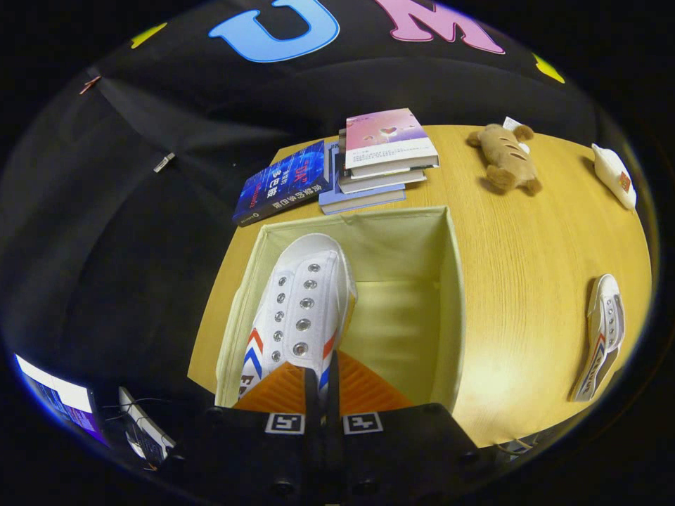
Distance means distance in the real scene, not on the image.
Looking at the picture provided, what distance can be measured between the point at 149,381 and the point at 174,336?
0.877 ft

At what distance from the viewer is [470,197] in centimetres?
36.7

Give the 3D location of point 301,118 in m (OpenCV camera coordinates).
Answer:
(-0.107, -0.495, 0.613)

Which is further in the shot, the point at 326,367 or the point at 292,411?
the point at 326,367

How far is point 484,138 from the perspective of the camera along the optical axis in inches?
14.19

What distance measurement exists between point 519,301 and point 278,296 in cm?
32.5

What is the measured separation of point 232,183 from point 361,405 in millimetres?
984

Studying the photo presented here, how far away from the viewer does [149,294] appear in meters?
0.60

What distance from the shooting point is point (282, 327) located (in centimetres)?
14.0

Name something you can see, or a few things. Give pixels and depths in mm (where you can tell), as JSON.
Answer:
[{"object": "wooden table", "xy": [536, 295]}, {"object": "open cream fabric storage box", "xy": [452, 281]}, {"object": "dark blue book", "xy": [283, 184], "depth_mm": 463}, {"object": "lit screen", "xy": [62, 404]}, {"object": "brown plush toy", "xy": [507, 160]}]

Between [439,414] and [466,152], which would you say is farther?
[466,152]

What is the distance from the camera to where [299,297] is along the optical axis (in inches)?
5.97

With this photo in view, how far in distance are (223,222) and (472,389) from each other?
3.319 feet

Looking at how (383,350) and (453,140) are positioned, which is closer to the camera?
(383,350)

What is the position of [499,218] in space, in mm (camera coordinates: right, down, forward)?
(282, -72, 326)

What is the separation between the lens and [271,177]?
0.52 metres

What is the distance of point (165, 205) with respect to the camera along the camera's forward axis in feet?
2.19

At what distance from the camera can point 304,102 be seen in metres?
0.55
